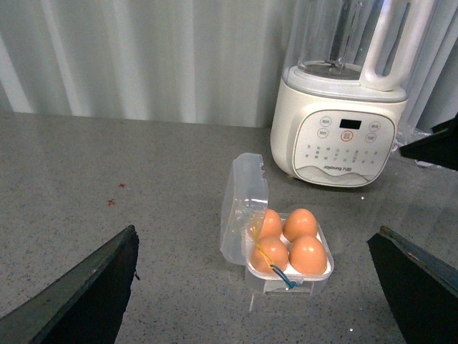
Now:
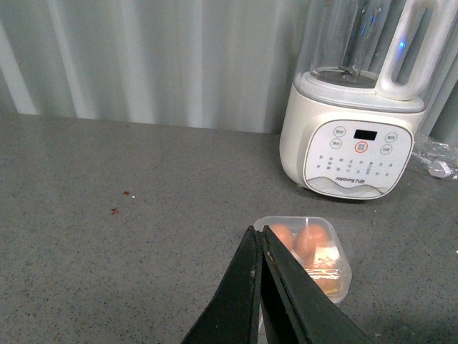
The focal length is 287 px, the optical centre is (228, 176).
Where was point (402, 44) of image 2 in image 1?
[384, 38]
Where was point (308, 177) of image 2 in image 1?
[297, 166]
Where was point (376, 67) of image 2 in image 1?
[360, 60]
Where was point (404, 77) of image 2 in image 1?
[387, 69]
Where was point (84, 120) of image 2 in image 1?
[79, 117]
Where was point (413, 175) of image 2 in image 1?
[400, 165]
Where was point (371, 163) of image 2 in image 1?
[356, 151]
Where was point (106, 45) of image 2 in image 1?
[100, 43]
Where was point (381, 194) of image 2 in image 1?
[367, 182]
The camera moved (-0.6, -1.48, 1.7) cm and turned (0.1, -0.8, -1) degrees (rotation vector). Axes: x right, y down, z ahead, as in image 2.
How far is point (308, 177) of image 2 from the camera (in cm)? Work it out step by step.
Match in image 1: (297, 166)
Lens distortion: small
With the camera's turn undone = (297, 166) rotated by (-0.1, 0.8, 1) degrees = (301, 168)
Parallax in y = 168 - 177 = -9 px, too small to triangulate
Depth ≈ 45.5 cm
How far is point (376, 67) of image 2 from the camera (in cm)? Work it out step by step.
Match in image 1: (360, 60)
Lens distortion: small
With the camera's turn undone = (360, 60) rotated by (-0.1, 0.8, 1) degrees = (367, 62)
Parallax in x = 367 - 376 = -9 px, too small to triangulate
Depth ≈ 44.2 cm
